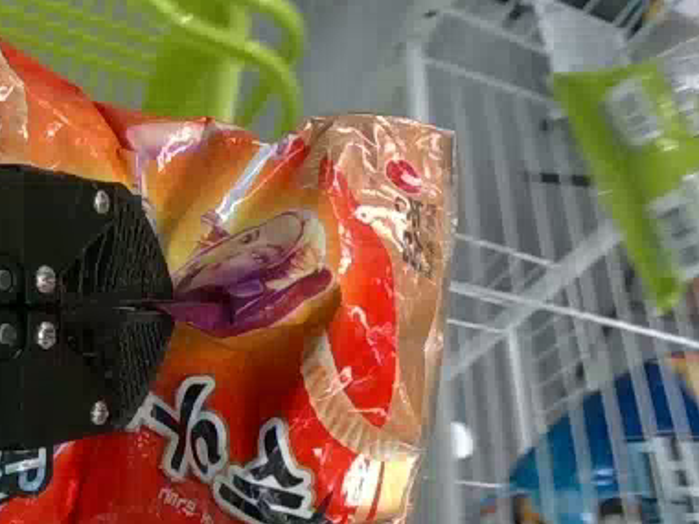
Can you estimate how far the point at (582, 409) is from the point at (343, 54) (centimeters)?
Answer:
Somewhere around 160.3cm.
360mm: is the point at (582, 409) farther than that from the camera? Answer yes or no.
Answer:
yes
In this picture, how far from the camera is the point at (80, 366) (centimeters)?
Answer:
It's roughly 13.8cm from the lens.
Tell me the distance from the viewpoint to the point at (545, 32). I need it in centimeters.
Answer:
227.3cm.
